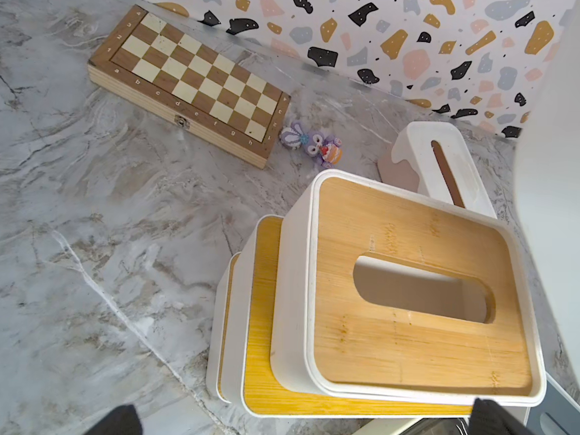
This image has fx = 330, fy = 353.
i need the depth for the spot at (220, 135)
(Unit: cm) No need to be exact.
approx. 45 cm
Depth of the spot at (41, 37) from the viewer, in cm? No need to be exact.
approx. 45 cm
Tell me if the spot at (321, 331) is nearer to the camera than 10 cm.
no
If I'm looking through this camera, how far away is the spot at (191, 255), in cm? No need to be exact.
approx. 41 cm
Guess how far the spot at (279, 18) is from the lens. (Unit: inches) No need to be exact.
approx. 22 in
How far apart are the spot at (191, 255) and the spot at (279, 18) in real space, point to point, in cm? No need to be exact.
approx. 39 cm
